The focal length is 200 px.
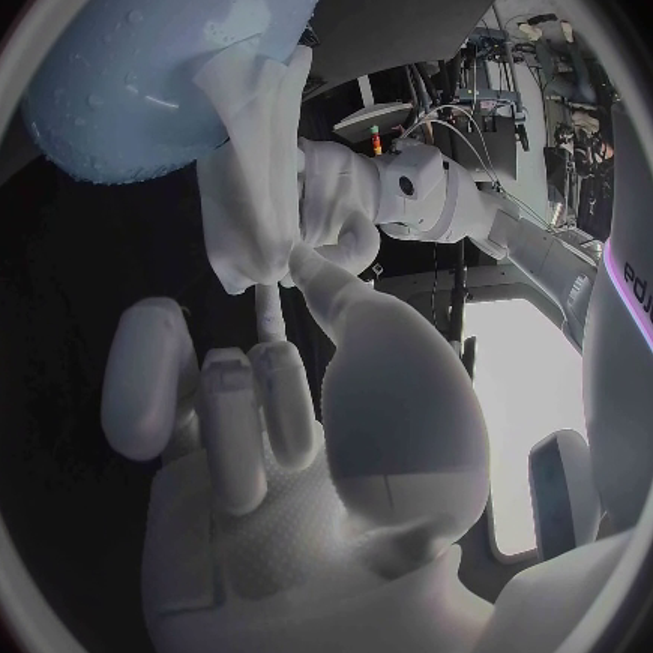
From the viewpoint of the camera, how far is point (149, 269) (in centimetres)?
42.9

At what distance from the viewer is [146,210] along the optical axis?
1.314ft

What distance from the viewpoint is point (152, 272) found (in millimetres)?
440

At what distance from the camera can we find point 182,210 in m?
0.52
